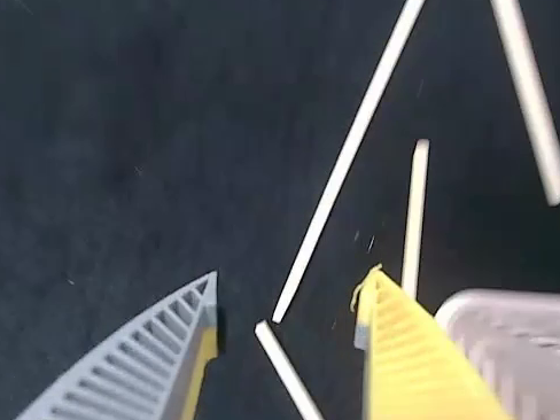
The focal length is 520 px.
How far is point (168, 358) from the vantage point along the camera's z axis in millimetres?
100

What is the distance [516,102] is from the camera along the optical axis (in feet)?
0.82

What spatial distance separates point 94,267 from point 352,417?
14.2 centimetres

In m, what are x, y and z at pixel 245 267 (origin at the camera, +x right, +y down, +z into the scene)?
(-0.017, 0.028, 0.249)

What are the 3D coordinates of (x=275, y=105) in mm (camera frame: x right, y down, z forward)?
(-2, -51, 251)

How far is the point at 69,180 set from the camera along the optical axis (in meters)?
0.25

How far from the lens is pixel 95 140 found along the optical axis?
0.25m

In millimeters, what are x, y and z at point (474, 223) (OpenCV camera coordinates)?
(90, 6, 250)

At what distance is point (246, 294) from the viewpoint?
24.9 cm

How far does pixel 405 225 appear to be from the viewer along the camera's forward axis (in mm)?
250

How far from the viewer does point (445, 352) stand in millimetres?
102

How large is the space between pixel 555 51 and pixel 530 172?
0.06 meters

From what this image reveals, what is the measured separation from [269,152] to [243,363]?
0.333ft

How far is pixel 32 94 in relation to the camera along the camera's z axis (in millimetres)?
252

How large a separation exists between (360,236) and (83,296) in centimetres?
13.7

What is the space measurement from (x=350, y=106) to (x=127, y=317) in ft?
0.48

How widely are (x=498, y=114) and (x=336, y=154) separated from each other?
0.08 m

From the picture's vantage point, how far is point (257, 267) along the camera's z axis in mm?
249
